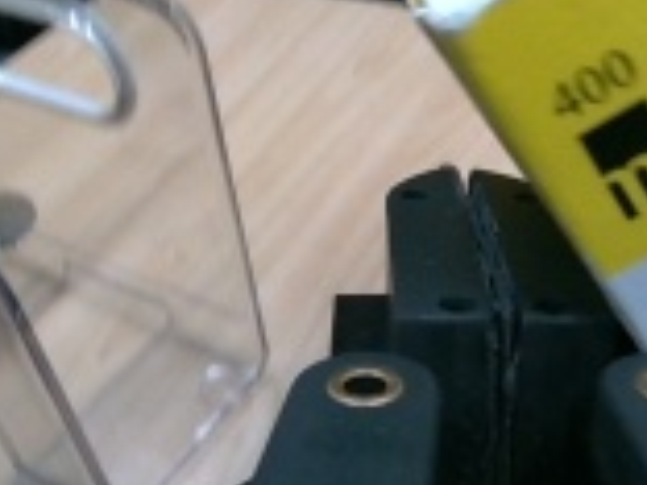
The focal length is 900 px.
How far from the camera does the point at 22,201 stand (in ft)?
1.181

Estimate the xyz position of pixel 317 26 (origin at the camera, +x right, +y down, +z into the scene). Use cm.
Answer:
(-0.2, -12.5, 52.8)

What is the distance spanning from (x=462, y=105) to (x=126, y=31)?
0.231 m

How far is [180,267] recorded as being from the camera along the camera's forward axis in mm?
324

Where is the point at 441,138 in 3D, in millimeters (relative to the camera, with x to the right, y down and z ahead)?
(58, -50, 436)

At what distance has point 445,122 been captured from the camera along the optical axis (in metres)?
0.445

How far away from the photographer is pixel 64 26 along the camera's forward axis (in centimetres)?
27.8

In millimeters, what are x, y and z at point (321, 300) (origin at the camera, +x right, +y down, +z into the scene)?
(0, 23, 361)

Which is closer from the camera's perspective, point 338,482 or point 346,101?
point 338,482

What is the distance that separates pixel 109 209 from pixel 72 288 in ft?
0.222

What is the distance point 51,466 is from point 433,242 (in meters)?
0.217

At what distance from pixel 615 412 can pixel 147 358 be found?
0.287 m

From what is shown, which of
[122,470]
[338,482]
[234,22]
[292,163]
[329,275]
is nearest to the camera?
[338,482]

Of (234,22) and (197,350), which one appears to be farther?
(234,22)

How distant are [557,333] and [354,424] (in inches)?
1.05

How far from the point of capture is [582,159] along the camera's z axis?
0.081 metres

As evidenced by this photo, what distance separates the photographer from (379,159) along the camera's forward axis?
0.427 meters

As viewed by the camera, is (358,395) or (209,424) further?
(209,424)

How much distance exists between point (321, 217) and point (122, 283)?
0.301ft

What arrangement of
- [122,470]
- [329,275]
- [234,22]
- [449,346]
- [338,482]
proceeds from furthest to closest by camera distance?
[234,22], [329,275], [122,470], [449,346], [338,482]

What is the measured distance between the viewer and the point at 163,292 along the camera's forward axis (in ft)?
1.123

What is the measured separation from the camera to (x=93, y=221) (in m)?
0.337

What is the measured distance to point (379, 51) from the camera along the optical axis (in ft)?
1.646
